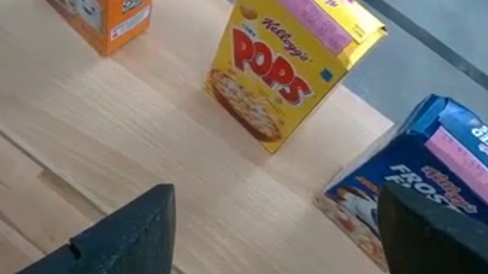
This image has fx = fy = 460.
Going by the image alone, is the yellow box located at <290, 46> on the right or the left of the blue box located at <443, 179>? Left.
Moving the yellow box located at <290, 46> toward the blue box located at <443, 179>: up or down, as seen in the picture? Down.
